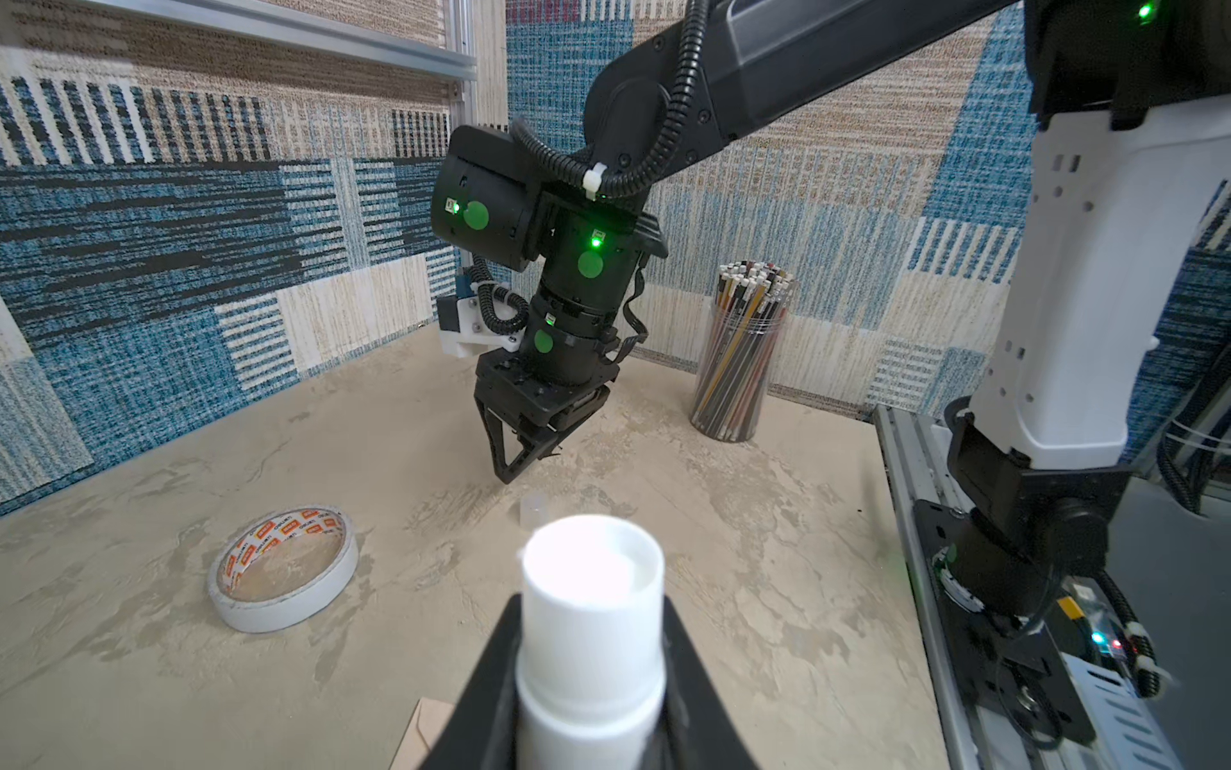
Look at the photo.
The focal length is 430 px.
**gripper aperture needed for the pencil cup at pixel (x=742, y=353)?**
approx. 7.3 cm

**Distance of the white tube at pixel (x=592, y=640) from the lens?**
approx. 6.0 cm

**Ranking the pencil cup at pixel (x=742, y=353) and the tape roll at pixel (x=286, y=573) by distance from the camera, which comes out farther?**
the pencil cup

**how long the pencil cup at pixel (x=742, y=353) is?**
approx. 19.8 cm

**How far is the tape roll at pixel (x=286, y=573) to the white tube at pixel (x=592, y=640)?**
approx. 38.1 cm

